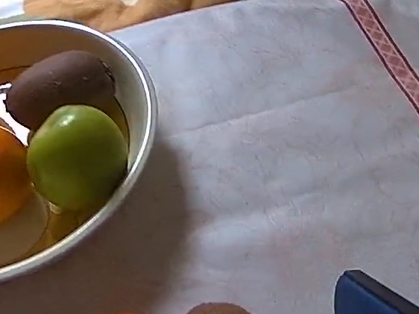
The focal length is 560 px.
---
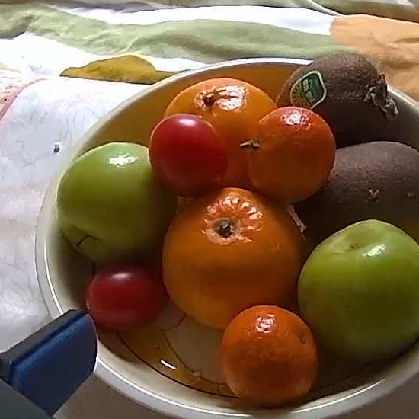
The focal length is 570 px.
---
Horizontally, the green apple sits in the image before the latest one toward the left.
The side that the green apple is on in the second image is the right.
